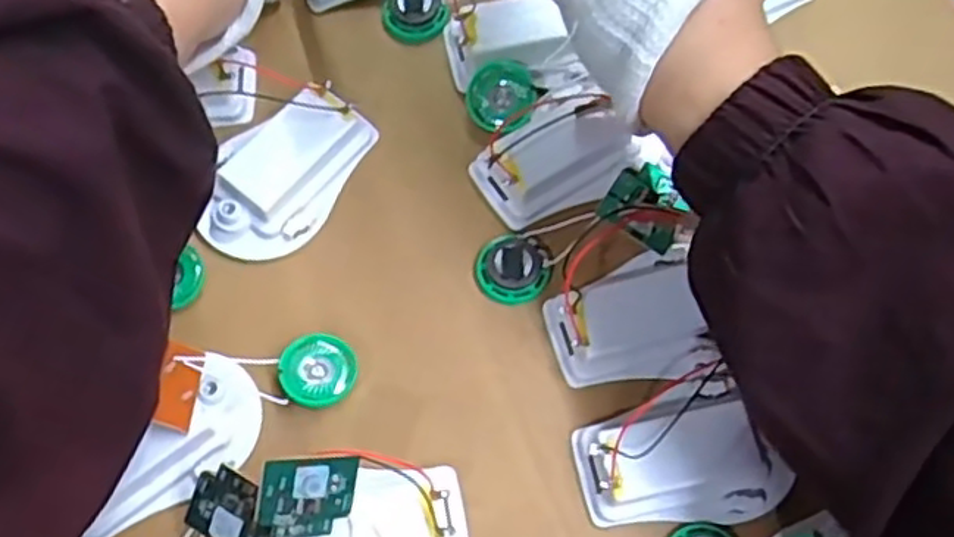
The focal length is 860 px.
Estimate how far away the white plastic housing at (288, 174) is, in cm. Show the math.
Edges: (331, 92), (226, 256)
True size ≈ 7.8 cm
Apparent size = √((331 − 226)² + (256 − 92)²) = 195 px
Depth = focal length × true size ÷ apparent size = 860 × 7.8 ÷ 195 = 34.4 cm
